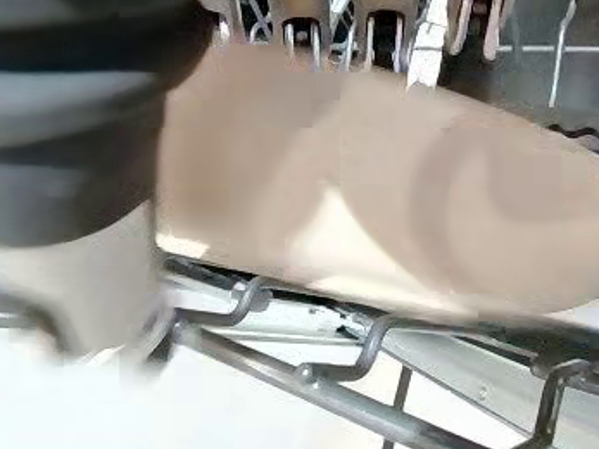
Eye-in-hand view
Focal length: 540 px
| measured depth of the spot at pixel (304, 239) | 16 cm |
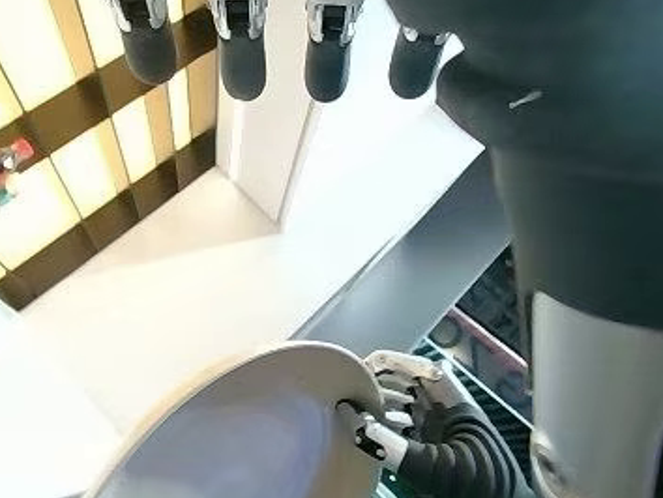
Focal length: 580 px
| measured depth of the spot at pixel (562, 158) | 6 cm |
